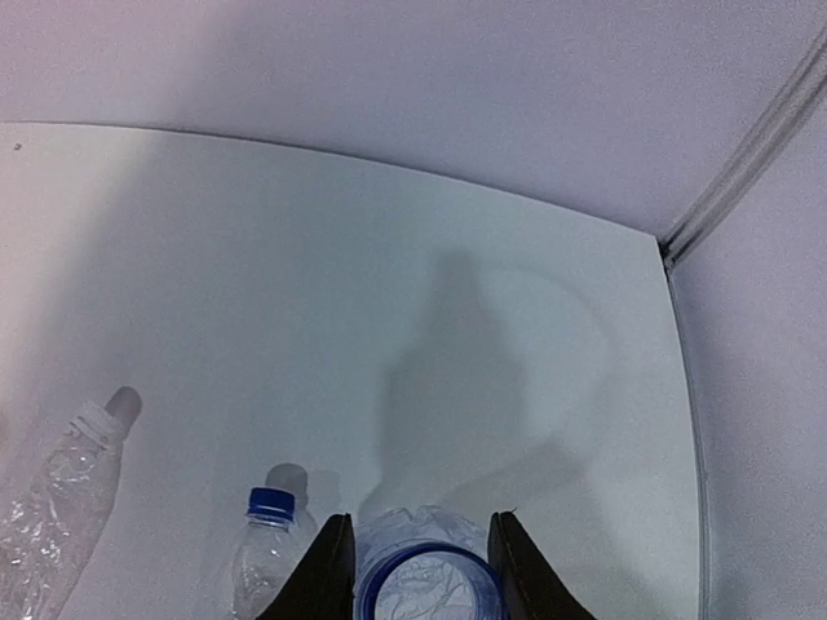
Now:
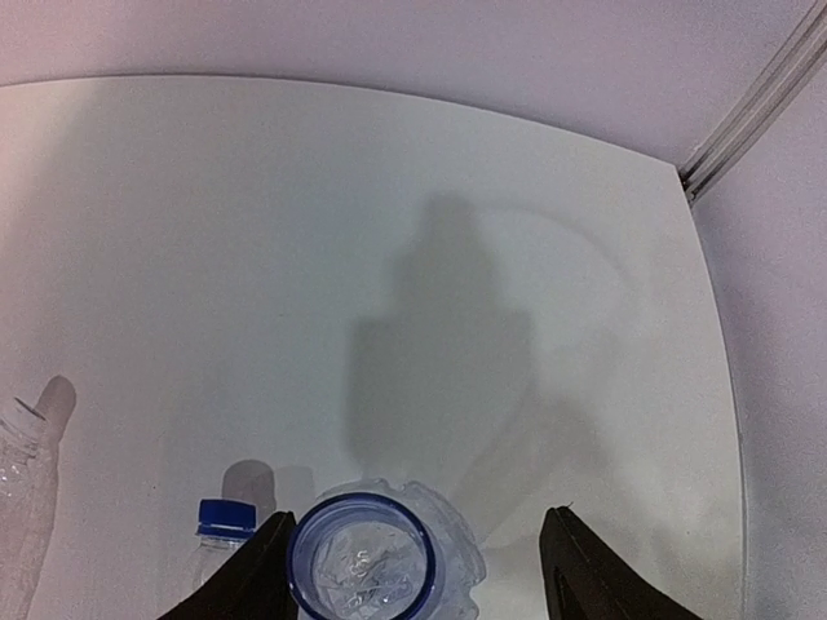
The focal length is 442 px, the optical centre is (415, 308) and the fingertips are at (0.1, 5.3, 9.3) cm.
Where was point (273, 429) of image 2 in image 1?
[309, 441]
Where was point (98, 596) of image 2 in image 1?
[151, 565]
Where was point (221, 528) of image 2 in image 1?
[267, 509]
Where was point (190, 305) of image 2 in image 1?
[241, 337]
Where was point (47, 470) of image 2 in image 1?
[110, 463]
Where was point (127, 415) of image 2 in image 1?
[186, 422]
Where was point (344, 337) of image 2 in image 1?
[372, 374]
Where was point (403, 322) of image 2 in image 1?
[422, 365]
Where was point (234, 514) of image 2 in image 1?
[278, 500]
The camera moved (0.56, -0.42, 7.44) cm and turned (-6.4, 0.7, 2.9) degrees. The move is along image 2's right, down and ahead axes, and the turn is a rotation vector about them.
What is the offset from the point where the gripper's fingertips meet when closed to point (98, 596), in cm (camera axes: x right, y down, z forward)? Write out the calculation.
Match in image 1: (151, 565)
Lens distortion: too large to triangulate
Estimated depth ≈ 17.4 cm
Right of the camera ≈ -18.7 cm
Down from the camera ≈ 17.0 cm
From the fingertips = (right, down, depth) - fingertips = (-18.7, 17.0, 17.4) - (0.1, 5.3, 9.3) = (-18.8, 11.7, 8.1) cm
Between the fingers? no
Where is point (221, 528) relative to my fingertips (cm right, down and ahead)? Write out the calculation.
Match in image 1: (267, 509)
Lens distortion: too large to triangulate
Estimated depth ≈ 18.2 cm
Right of the camera ≈ -9.4 cm
Down from the camera ≈ 10.7 cm
From the fingertips = (right, down, depth) - fingertips = (-9.4, 10.7, 18.2) - (0.1, 5.3, 9.3) = (-9.5, 5.4, 8.9) cm
Between the fingers? no
